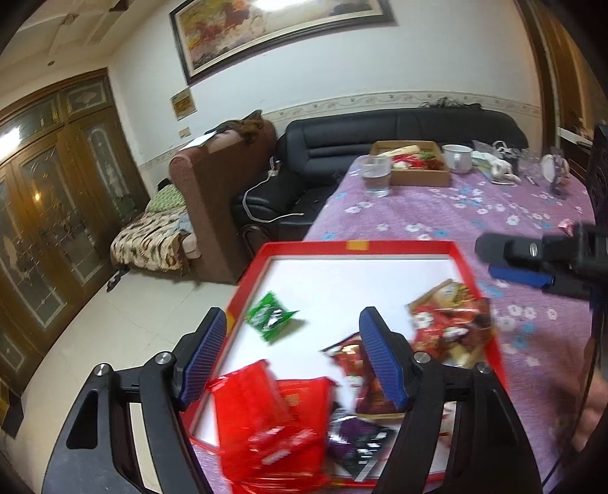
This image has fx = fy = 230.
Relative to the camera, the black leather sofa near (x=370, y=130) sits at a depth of 1.34 m.
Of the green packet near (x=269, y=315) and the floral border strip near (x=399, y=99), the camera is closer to the green packet.
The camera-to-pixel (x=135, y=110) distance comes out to 2.09 m.
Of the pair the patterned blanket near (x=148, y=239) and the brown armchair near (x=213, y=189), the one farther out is the patterned blanket.
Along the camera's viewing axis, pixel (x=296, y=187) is 1.51 m out.
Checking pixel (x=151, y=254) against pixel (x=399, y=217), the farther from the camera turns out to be pixel (x=151, y=254).
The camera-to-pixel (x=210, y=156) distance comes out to 1.17 m.
